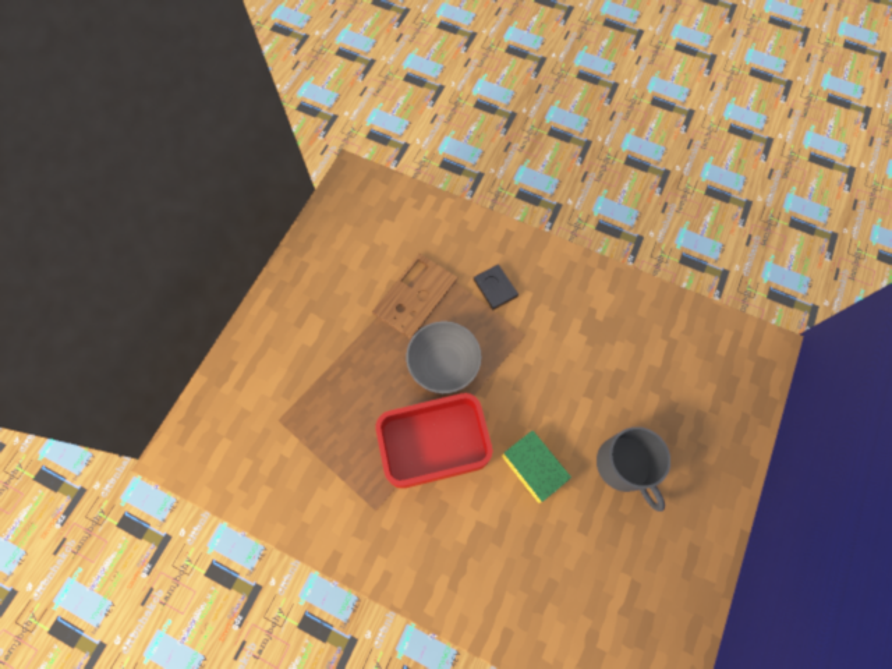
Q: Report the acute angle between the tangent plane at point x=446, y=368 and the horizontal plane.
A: 0 degrees
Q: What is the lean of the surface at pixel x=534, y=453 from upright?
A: 90 degrees
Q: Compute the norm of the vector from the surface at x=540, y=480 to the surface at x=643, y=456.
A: 18.2 cm
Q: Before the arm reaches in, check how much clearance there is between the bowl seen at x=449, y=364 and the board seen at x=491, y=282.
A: 7.4 cm
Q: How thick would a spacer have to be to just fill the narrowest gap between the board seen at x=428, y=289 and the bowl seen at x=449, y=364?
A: 2.2 cm
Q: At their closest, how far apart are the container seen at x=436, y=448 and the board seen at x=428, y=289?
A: 12.7 cm
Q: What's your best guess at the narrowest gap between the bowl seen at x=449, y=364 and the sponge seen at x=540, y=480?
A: 12.0 cm
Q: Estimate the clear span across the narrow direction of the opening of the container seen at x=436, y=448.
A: 10.2 cm
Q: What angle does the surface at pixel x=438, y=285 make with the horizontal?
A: 1 degree
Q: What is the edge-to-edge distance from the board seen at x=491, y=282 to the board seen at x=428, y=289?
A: 2.8 cm
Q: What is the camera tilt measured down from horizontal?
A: 70 degrees
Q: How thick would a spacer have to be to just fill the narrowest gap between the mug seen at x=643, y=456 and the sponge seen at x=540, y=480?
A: 5.2 cm
